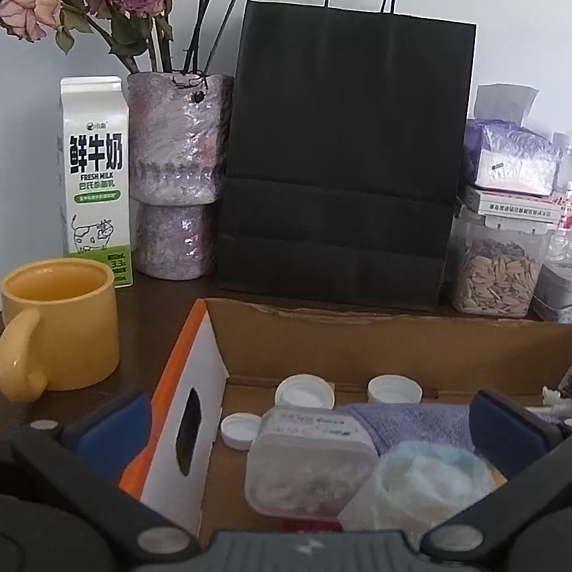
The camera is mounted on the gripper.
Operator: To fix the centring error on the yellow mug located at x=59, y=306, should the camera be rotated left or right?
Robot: left
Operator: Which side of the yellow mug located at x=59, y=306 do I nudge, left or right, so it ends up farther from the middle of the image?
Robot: right
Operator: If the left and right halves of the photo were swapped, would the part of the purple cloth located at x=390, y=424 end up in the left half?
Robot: yes
